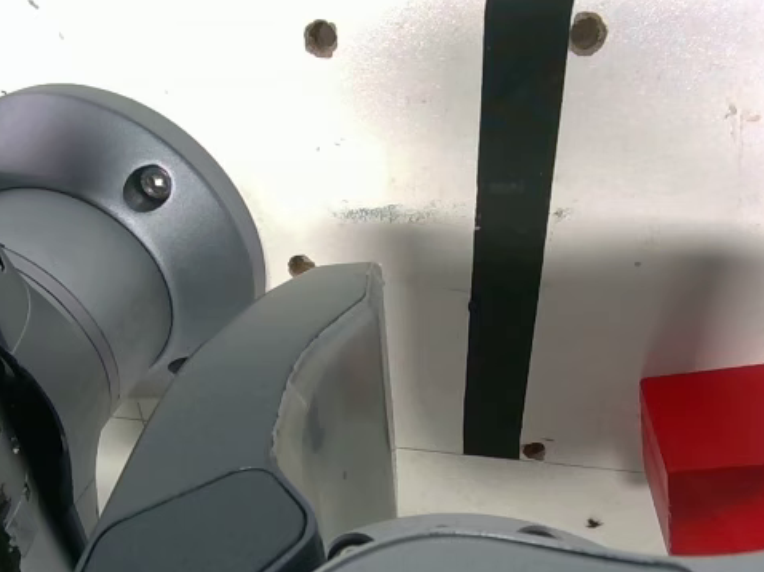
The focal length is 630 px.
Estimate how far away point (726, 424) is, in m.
0.173
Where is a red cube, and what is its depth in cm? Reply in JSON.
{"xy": [732, 456], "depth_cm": 16.4}
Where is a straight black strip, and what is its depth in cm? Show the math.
Position in the image: (515, 214)
Edge pixels: (476, 216), (547, 224)
Apparent size = √((547 − 476)² + (224 − 216)²) = 71 px
True size ≈ 2.0 cm
Depth = focal length × true size / apparent size = 630 × 2.0 / 71 = 17.7 cm
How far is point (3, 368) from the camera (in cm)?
12.5
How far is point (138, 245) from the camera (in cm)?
17.4
